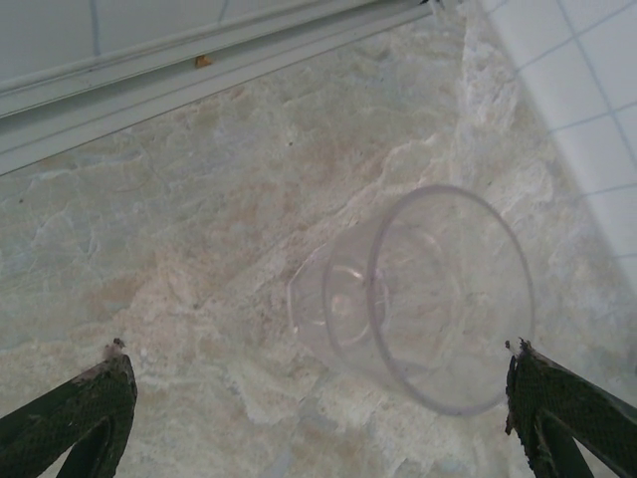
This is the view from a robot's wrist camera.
Measured from the camera, the surface at x=136, y=119 is 7.4 inches away.
In camera coordinates, the surface at x=583, y=34 has a depth of 12.9 inches.
The surface at x=245, y=388 sits 7.4 inches from the camera.
The direct distance between the surface at x=91, y=381 and the surface at x=139, y=278 works out to 4.1 inches.
Weighing the surface at x=393, y=335 against the surface at x=91, y=381 for camera distance, the nearer is the surface at x=91, y=381.
From the surface at x=127, y=332 to the surface at x=393, y=335 it is 5.7 inches.
The camera sees the surface at x=139, y=278 at a depth of 6.9 inches.
From where the picture was taken, the surface at x=127, y=332 is about 6.7 inches away.
